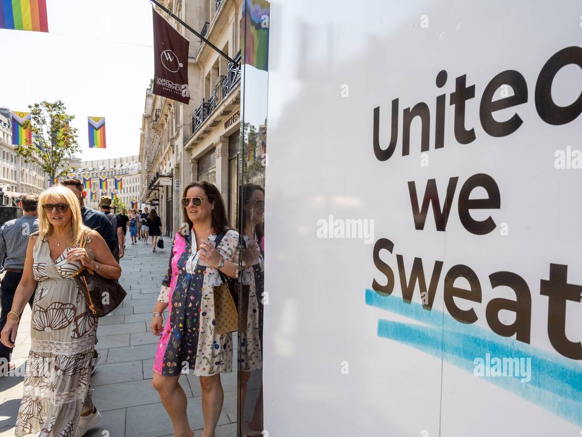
the brown leather handbag at pixel (x=98, y=289) distance from viewpoint: 2.64 m.
further back: the man in blue shirt at pixel (x=97, y=225) or pixel (x=312, y=241): The man in blue shirt at pixel (x=97, y=225).
distance camera to pixel (x=537, y=365): 1.13 m.
line length the man in blue shirt at pixel (x=97, y=225) to the brown leather handbag at pixel (x=98, y=289): 1.30 m.
measured depth of pixel (x=8, y=2): 5.37 m.
est. distance pixel (x=8, y=2) to pixel (x=312, y=241): 5.63 m.
dist pixel (x=432, y=128) to pixel (x=537, y=365): 0.63 m.
depth to pixel (x=432, y=128): 1.32 m.
